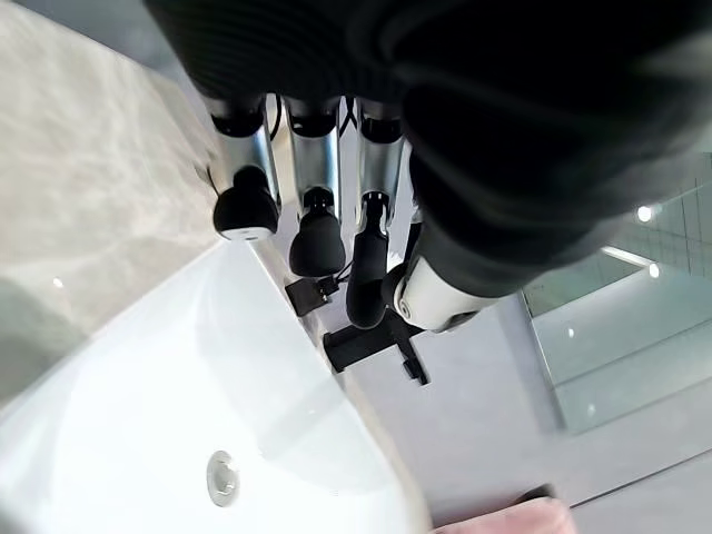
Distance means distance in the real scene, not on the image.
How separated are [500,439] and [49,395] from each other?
765mm

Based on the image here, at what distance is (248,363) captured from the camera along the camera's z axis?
0.429 m

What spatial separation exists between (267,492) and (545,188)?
1.616ft

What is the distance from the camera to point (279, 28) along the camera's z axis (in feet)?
0.187

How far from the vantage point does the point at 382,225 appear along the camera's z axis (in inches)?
5.68

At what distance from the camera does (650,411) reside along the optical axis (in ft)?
2.486

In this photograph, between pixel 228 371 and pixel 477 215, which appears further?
pixel 228 371

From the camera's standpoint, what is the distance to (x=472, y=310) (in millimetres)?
94

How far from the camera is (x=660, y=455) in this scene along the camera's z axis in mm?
787

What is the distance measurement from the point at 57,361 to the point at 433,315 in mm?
144

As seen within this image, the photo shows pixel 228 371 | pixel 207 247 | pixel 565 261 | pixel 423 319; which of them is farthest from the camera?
pixel 228 371

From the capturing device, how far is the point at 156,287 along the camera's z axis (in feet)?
0.699

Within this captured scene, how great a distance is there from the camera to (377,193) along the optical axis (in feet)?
0.465

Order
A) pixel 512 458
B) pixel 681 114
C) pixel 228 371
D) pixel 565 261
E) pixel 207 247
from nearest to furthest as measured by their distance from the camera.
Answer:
pixel 681 114
pixel 565 261
pixel 207 247
pixel 228 371
pixel 512 458

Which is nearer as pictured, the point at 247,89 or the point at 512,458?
the point at 247,89

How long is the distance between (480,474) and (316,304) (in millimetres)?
587

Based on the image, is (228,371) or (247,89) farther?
(228,371)

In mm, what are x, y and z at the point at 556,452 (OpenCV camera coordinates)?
(420, 358, 766)

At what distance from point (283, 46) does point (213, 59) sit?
0.018 metres

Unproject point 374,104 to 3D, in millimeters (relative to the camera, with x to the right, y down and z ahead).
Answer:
(3, -58, 111)

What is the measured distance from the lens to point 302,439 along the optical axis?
0.489 metres

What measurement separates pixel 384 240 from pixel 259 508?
1.329ft

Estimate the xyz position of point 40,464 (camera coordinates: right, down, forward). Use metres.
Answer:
(-0.177, 0.097, 0.191)
